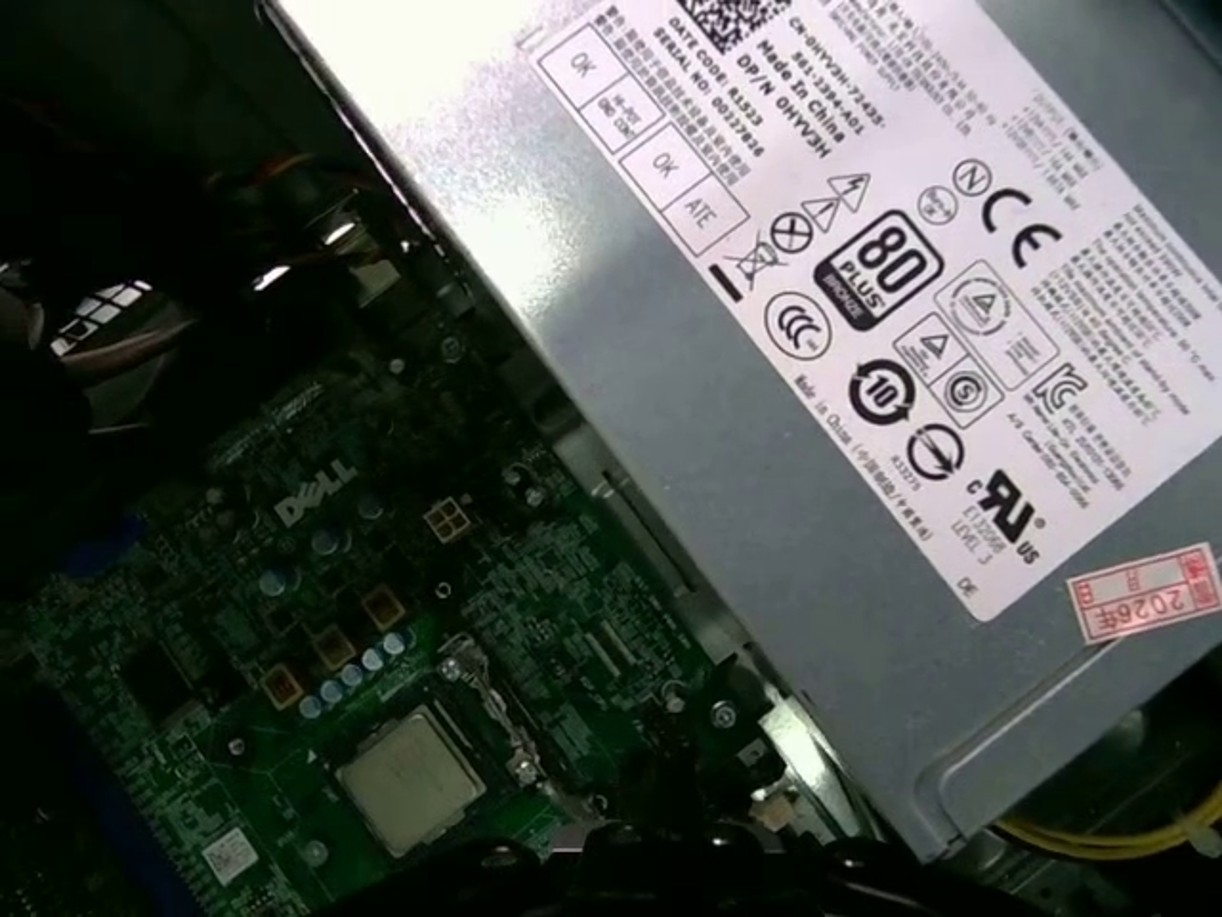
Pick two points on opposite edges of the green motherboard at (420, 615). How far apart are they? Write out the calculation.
Physical size ≈ 15.9 cm
Edges: (149, 824), (582, 491)
Apparent size = √((582 - 149)² + (824 - 491)²) = 546 px
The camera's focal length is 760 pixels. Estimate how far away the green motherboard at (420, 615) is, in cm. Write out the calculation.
Depth = focal length · physical size / apparent size = 760 · 15.9 / 546 = 22.1 cm
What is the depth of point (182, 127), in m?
0.135
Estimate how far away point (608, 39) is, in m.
0.082
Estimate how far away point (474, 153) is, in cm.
8.2
